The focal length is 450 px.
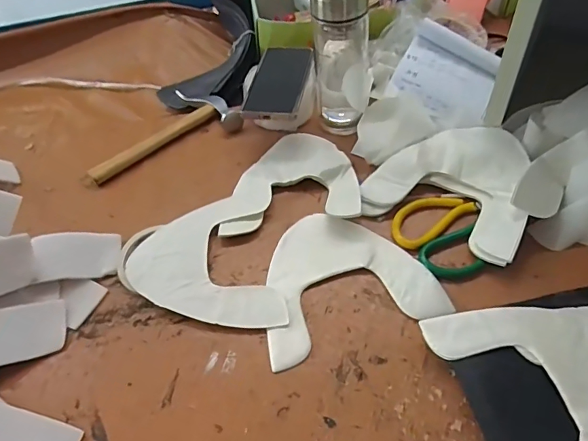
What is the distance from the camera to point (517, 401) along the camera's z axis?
1.214ft

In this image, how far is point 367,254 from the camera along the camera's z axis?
49.5cm

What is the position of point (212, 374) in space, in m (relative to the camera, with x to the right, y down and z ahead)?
(-0.077, 0.147, 0.430)

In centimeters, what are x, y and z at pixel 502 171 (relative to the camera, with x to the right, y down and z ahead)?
(24.1, -5.6, 52.2)

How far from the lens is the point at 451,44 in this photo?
63.8cm

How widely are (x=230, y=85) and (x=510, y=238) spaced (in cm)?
48.9

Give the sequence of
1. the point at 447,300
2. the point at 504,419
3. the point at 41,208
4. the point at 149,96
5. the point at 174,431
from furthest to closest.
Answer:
the point at 149,96, the point at 41,208, the point at 447,300, the point at 174,431, the point at 504,419

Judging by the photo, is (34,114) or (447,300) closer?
(447,300)

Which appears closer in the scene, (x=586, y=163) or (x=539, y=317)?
(x=539, y=317)

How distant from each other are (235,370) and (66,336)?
182mm

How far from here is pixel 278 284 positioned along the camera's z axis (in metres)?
0.484

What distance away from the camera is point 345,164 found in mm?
572

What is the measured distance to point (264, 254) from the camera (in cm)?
51.2

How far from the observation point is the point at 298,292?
0.476 m

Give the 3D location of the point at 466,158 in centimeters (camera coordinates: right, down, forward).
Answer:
(20.4, -7.4, 53.7)

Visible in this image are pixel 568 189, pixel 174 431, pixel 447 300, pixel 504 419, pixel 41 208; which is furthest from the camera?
pixel 41 208

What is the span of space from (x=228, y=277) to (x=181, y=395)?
0.130 metres

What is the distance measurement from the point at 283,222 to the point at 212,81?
1.103ft

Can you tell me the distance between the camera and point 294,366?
0.427m

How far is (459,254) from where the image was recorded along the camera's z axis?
48.7 centimetres

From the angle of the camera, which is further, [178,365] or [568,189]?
[568,189]

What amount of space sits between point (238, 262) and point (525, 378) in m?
0.299

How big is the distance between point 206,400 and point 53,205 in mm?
351
